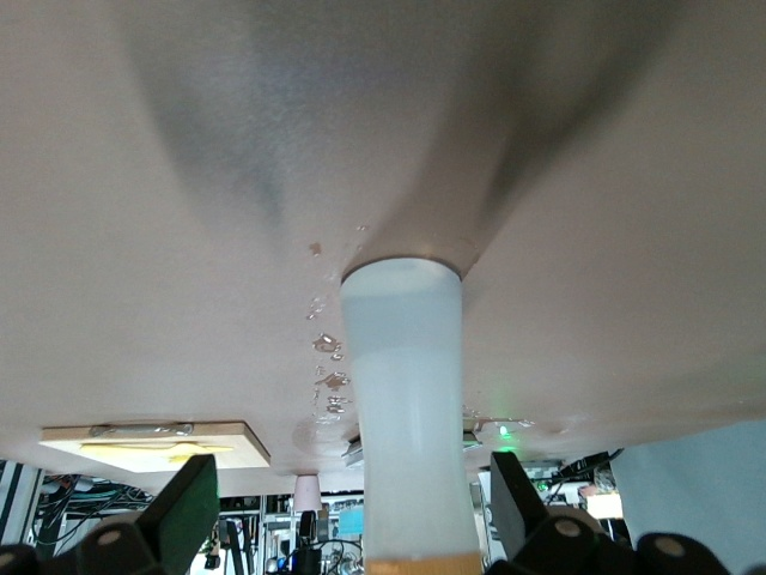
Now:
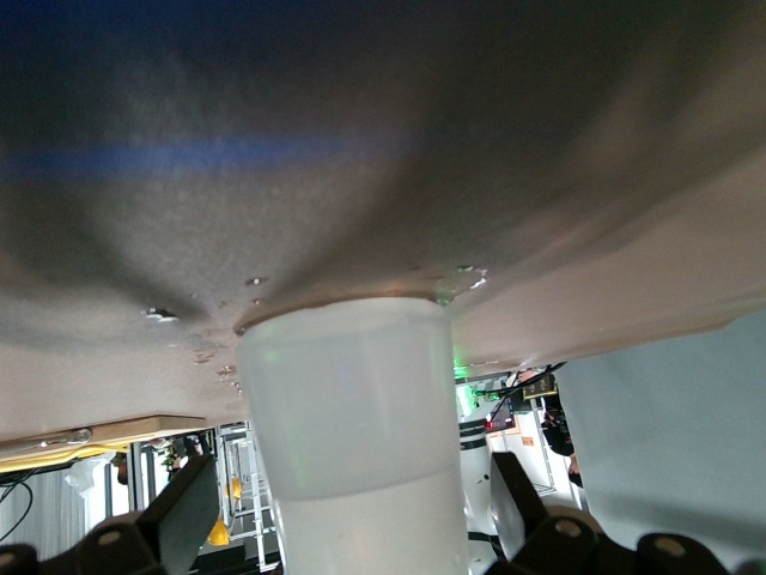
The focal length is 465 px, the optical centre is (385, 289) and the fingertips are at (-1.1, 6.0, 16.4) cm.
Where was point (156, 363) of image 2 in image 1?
[270, 315]
